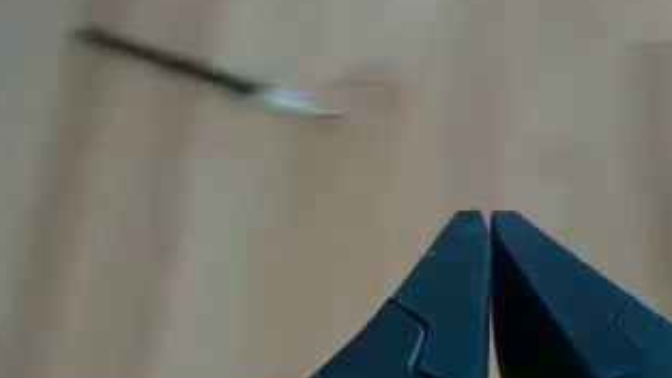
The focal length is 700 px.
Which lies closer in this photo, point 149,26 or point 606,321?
point 606,321

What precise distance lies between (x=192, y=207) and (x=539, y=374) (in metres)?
0.227

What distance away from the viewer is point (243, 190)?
285mm

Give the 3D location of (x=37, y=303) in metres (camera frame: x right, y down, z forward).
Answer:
(-0.116, 0.044, 0.297)

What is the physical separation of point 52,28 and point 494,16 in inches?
8.32

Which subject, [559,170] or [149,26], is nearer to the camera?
[559,170]

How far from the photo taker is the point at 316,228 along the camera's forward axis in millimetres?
270

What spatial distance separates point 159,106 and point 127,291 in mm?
79

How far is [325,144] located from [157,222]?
74 millimetres

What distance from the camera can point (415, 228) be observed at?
10.15 inches

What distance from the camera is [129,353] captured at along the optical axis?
0.911ft

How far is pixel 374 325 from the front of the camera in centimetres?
7.0

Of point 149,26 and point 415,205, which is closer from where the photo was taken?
point 415,205

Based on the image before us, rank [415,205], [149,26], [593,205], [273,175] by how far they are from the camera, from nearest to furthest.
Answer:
[593,205] < [415,205] < [273,175] < [149,26]

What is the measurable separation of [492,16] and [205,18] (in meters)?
0.131

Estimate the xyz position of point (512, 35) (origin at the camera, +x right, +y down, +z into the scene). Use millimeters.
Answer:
(71, -62, 271)

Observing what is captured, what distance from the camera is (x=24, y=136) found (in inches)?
12.95

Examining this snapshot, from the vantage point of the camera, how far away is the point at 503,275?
88mm

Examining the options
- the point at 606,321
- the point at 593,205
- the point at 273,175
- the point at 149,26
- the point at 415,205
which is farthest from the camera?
the point at 149,26

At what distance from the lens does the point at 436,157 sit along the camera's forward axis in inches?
10.40

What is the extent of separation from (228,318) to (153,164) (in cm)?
7.6

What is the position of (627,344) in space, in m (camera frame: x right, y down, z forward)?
(0.027, 0.015, 0.063)

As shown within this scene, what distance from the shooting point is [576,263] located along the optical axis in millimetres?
83
